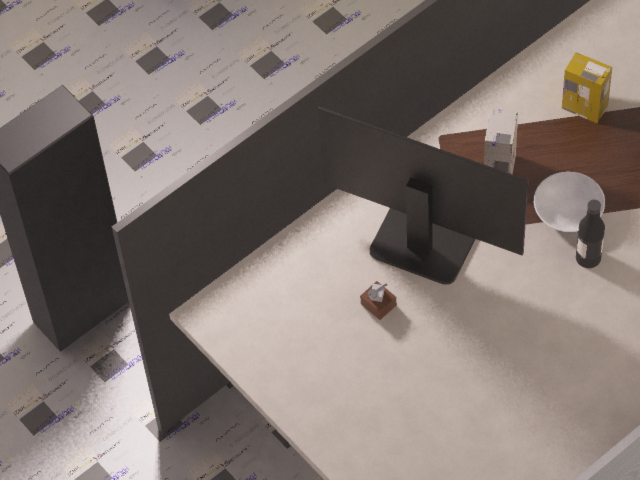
Which is nearest the camera out of the point at (81,324) and the bottle at (590,237)?
=> the bottle at (590,237)
How far back from the lens is the block at (379,306)?
=> around 5.27 m
What's the depth to the box at (586,87)?
=> around 5.45 m
What's the camera's distance to the point at (602,151)?
=> around 5.51 m
In terms of depth, which comes first from the camera: the point at (18,285) or the monitor at (423,197)?
=> the monitor at (423,197)
How far off is the point at (565,351) from whoever took this picture?
=> around 5.23 m
Need depth of the point at (405,173) from the camera.
=> around 5.16 m
